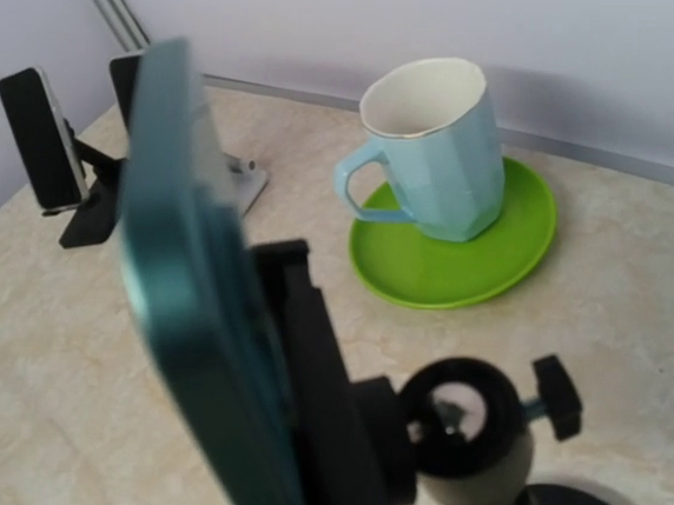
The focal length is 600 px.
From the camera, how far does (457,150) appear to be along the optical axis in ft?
1.154

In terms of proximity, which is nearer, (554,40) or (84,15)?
(554,40)

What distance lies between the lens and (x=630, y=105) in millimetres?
409

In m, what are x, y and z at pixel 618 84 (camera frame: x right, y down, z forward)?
(0.203, -0.122, 0.403)

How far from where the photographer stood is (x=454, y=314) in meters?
0.393

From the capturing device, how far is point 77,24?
80.5 centimetres

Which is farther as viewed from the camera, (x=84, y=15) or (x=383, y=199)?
(x=84, y=15)

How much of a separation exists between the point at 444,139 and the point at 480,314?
0.118 m

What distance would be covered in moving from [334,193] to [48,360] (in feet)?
0.982

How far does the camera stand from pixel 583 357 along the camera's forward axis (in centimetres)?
33.9

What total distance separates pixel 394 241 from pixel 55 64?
631 mm

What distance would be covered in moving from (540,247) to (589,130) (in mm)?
137

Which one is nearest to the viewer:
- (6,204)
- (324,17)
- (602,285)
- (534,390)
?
(534,390)

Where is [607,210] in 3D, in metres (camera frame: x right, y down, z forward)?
(0.191, -0.030, 0.404)

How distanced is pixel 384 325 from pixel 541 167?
17.7 centimetres

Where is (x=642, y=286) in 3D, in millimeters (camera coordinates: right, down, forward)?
(193, 21, 354)

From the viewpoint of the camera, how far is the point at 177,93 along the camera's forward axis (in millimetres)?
76

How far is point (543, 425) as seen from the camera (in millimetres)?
320

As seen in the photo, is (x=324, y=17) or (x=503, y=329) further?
(x=324, y=17)

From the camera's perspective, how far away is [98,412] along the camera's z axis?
445 millimetres

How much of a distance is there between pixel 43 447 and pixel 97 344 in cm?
10.1

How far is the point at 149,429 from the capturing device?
41.7cm

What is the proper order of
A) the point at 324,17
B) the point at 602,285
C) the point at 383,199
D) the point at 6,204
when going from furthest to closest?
the point at 6,204 > the point at 324,17 > the point at 383,199 > the point at 602,285
